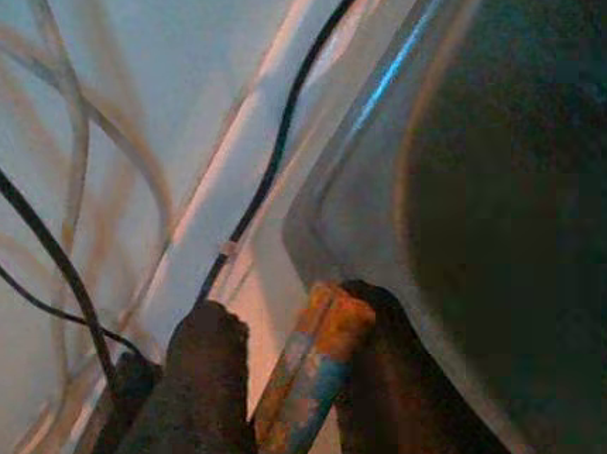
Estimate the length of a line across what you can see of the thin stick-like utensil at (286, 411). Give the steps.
Real span ≈ 1.1 cm
Opposite edges: (260, 398), (319, 428)
Span in the image = √((319 − 260)² + (428 − 398)²) = 66 px
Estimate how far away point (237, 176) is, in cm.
34.4
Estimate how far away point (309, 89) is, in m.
0.319
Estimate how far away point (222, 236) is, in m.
0.357
